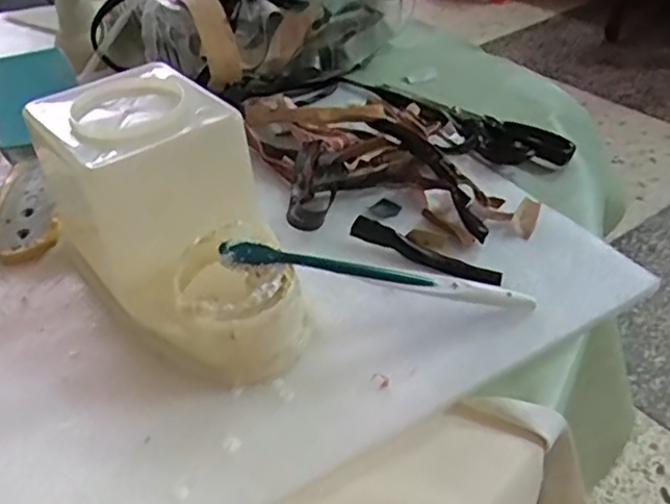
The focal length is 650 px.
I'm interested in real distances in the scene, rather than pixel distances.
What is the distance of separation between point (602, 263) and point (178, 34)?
0.42m

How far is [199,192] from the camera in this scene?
1.224 feet

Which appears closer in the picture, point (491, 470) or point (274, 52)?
point (491, 470)

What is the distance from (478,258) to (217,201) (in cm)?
17.3

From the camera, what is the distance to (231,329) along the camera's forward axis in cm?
34.1

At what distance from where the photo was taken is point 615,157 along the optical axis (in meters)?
1.81

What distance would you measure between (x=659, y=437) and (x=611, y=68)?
137.5 cm

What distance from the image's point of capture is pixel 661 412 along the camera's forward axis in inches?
45.74

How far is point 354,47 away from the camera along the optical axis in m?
0.67

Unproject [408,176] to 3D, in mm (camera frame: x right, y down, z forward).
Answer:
(56, -57, 494)

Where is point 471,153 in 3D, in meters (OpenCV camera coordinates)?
(0.111, -0.080, 0.528)

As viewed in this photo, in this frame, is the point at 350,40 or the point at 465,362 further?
the point at 350,40

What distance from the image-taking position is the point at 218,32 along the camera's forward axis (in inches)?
21.78

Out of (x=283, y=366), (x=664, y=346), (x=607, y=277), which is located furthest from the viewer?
(x=664, y=346)

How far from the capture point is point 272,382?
360 millimetres

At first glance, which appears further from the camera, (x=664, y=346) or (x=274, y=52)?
(x=664, y=346)

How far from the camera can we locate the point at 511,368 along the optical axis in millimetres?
364

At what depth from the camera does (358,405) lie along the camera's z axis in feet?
1.15

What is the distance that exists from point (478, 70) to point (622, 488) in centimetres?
73.5

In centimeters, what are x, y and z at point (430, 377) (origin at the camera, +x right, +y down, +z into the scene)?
(5.3, 6.9, 36.0)

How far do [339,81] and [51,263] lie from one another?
0.34m

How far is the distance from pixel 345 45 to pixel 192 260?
38.0 centimetres

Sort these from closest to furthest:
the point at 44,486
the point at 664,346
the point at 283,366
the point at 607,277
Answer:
1. the point at 44,486
2. the point at 283,366
3. the point at 607,277
4. the point at 664,346
